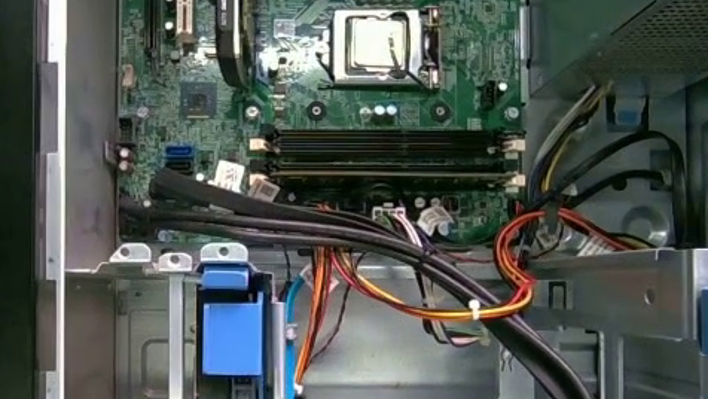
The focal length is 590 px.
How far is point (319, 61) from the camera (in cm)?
35.6
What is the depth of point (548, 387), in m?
0.26
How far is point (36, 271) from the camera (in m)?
0.20
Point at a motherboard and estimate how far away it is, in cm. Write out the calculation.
Pixel: (311, 58)
Edge pixels: (119, 79), (521, 79)
Size in pixels = 521 − 119 = 402 px
Real size ≈ 24.3 cm
Distance from the camera = focal length × real size ÷ size in pixels = 590 × 24.3 ÷ 402 = 35.7 cm
